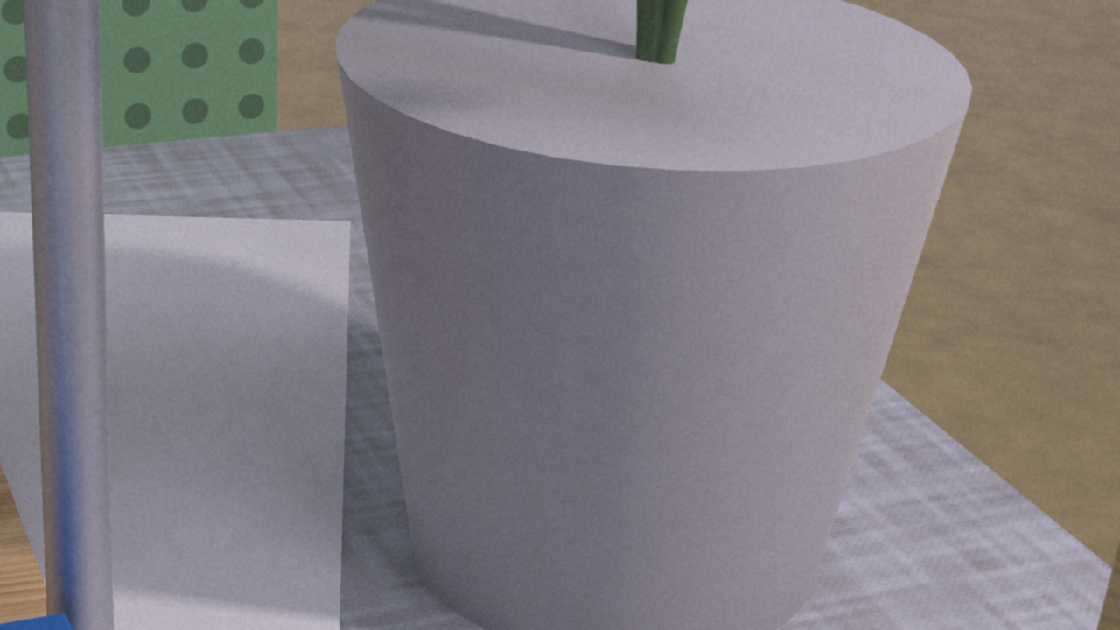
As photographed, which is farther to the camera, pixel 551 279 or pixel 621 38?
pixel 621 38

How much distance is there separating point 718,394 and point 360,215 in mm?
238

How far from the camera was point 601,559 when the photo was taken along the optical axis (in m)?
0.417

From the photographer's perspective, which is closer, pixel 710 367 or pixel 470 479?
pixel 710 367

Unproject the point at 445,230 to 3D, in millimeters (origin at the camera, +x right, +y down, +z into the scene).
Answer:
(-19, -14, 394)

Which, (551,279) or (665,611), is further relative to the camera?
(665,611)

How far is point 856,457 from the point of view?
510 mm

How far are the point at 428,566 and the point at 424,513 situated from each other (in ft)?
0.045

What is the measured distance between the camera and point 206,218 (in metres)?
0.607

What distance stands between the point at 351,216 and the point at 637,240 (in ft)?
0.815

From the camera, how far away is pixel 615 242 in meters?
0.380

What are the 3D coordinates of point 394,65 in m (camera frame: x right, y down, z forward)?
(-0.029, -0.044, 0.411)

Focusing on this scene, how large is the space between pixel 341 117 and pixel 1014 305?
96.4cm

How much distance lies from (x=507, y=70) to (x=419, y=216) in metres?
0.034

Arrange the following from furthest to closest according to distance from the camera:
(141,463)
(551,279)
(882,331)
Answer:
(141,463), (882,331), (551,279)

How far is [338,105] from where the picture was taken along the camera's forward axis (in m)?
3.185

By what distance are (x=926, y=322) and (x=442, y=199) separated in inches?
90.23

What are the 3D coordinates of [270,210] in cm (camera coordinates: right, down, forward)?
(-7.7, -2.8, 61.9)

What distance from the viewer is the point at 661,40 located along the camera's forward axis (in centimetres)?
41.9

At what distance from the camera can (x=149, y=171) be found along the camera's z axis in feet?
2.098

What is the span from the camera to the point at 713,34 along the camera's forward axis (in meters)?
0.438

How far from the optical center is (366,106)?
15.74 inches

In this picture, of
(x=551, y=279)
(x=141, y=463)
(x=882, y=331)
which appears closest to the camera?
(x=551, y=279)
